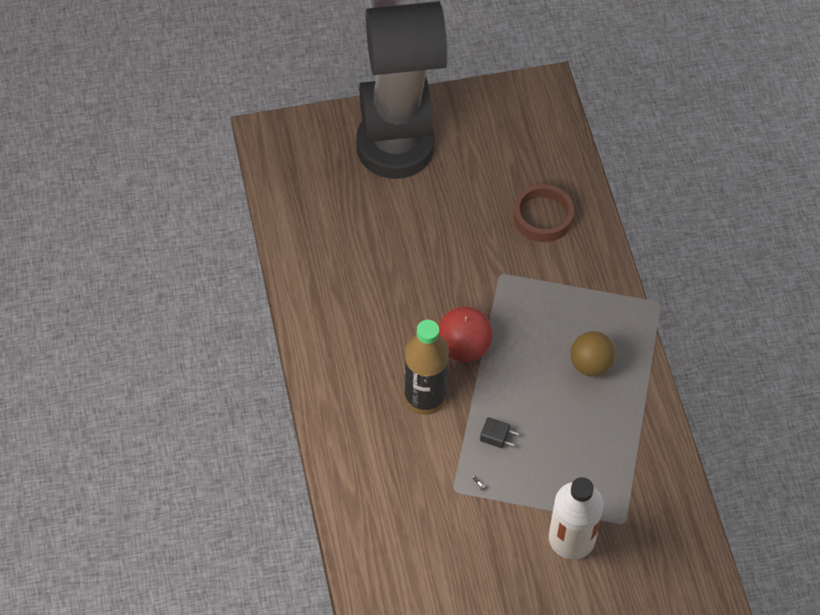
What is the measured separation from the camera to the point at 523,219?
2.843 metres

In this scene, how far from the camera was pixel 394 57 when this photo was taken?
2.526m

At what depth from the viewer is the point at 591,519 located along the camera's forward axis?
97.57 inches

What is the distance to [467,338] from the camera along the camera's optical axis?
267.7 cm

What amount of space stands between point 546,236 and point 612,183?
0.981m

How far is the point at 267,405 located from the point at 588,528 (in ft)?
3.741

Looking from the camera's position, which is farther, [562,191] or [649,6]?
[649,6]

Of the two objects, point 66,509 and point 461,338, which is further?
point 66,509

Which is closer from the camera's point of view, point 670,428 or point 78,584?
point 670,428

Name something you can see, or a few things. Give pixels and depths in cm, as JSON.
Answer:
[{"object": "bottle", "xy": [576, 519], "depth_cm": 247.5}]

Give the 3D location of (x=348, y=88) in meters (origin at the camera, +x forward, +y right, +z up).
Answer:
(3.907, -0.129, 0.461)

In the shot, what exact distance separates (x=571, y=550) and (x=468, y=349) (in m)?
0.333

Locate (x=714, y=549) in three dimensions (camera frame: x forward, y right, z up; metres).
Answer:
(2.583, 0.424, -0.337)

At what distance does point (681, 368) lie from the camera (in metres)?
3.559

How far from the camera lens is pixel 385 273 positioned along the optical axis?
2816 mm

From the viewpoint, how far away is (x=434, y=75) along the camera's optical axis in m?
3.927

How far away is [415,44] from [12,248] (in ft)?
4.694

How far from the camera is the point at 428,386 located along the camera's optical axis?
2617 millimetres
